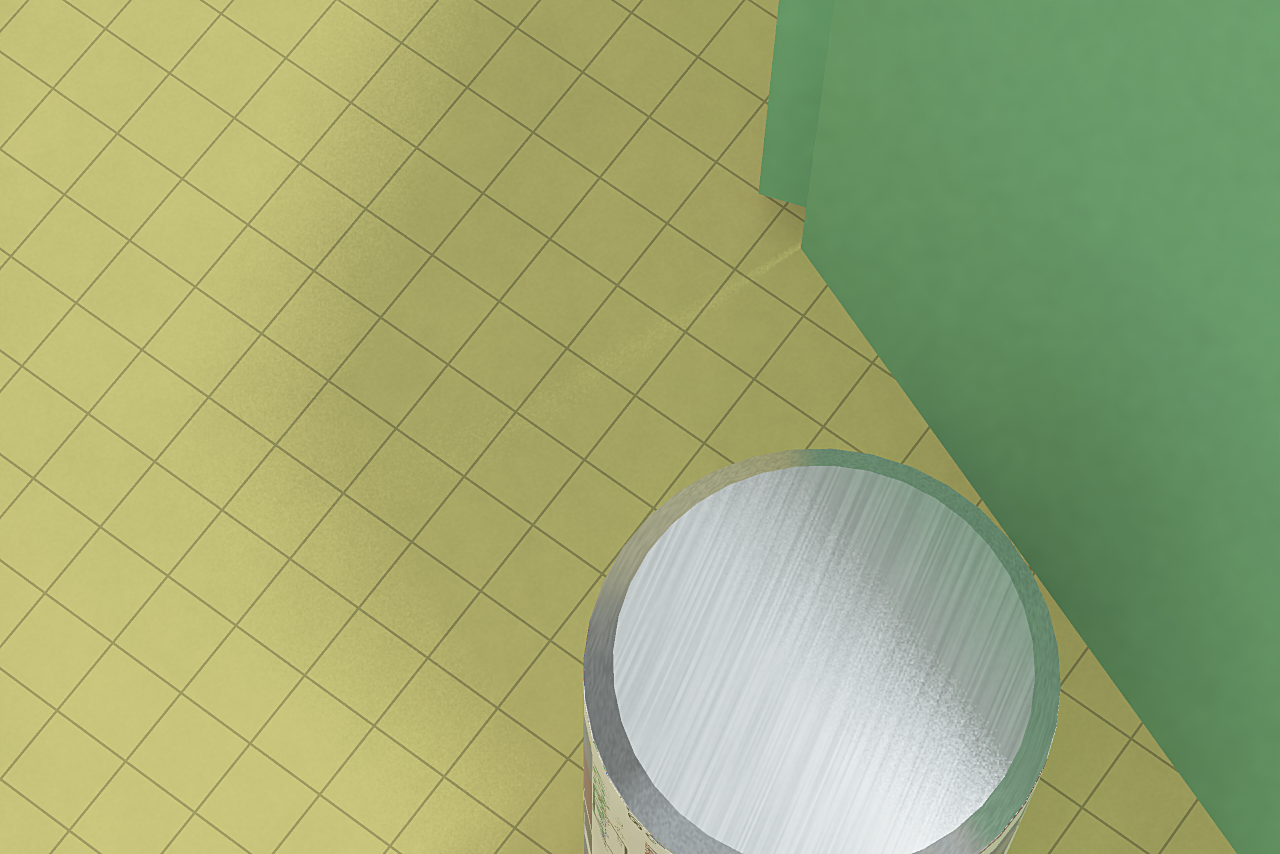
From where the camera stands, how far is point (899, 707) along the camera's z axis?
51.0 cm

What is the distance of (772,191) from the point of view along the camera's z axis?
2.176 ft

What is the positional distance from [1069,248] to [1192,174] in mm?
58

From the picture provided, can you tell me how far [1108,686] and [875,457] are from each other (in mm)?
128

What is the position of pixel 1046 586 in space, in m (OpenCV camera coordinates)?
(0.070, 0.028, 0.643)

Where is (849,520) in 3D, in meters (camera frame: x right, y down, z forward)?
(0.029, 0.013, 0.519)

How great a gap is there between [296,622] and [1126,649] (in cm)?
14.1

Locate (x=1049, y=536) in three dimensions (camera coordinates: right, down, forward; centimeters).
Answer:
(6.9, 1.8, 62.6)

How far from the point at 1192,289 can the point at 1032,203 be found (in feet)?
0.146

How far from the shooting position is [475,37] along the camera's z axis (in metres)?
0.680

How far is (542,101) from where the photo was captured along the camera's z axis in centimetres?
67.5

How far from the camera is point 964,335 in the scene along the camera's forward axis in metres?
0.608

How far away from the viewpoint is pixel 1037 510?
624 millimetres

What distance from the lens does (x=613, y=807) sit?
0.520m

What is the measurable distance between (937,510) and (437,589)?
0.146 m

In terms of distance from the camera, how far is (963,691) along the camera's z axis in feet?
1.675

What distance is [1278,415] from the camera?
50.3 cm

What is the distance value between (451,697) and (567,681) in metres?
0.020
